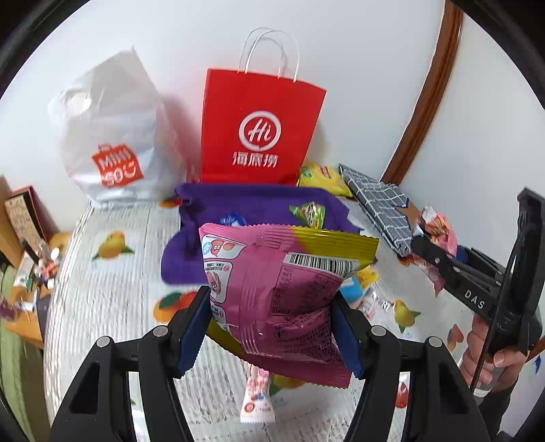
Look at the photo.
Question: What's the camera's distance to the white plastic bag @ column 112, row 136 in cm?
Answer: 23.9 centimeters

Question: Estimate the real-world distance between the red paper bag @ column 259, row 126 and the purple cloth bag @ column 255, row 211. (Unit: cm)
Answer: 17.4 centimeters

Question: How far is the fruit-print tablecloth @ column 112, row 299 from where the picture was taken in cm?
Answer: 23.2 centimeters

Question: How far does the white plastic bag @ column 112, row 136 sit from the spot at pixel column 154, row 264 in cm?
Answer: 22.4 centimeters

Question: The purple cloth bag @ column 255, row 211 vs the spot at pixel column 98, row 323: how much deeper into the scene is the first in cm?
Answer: 23.1 centimeters

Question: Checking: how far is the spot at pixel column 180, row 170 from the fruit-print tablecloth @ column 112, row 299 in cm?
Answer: 27.9 centimeters

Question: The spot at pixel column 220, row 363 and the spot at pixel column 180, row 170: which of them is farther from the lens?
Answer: The spot at pixel column 180, row 170

